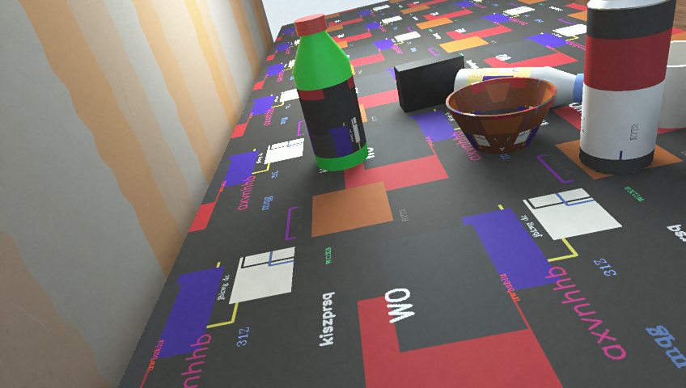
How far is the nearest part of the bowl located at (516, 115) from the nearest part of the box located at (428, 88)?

roughly 8.7 cm

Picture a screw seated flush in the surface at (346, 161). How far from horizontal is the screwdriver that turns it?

roughly 0°

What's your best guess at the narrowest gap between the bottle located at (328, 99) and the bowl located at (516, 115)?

roughly 8.8 cm

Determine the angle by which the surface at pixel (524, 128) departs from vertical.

roughly 25°

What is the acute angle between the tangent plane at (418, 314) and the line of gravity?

roughly 90°

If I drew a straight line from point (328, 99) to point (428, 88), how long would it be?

roughly 18.0 cm

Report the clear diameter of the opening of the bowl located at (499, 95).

roughly 9.5 cm

